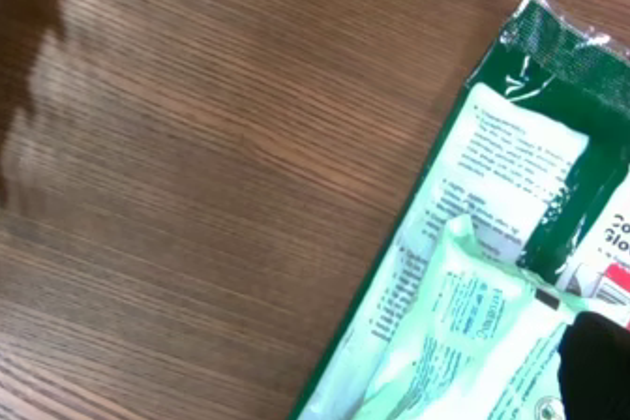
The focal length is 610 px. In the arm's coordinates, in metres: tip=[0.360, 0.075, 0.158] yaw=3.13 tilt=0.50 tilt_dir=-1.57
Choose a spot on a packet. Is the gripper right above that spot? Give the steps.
Packet: pixel (608, 175)
Where the gripper would land: (244, 230)
Offset right in the image ~ 0.152 m
Offset up in the image ~ 0.026 m
Image right, in the arm's axes = (cos(yaw), sin(yaw)) = (cos(3.13), sin(3.13)) = (-1.000, 0.012)
Image up, in the arm's axes = (-sin(yaw), cos(yaw)) = (-0.012, -1.000)
Move = offset right * image right + offset up * image up = 0.152 * (-1.000, 0.012) + 0.026 * (-0.012, -1.000) = (-0.152, -0.024) m
Target = tip + move = (0.360, 0.075) + (-0.152, -0.024) = (0.208, 0.051) m
Distance to move = sqrt((-0.152)**2 + (-0.024)**2) = 0.154 m
Lined up (within 0.02 m)? 0.154 >= 0.02, so no
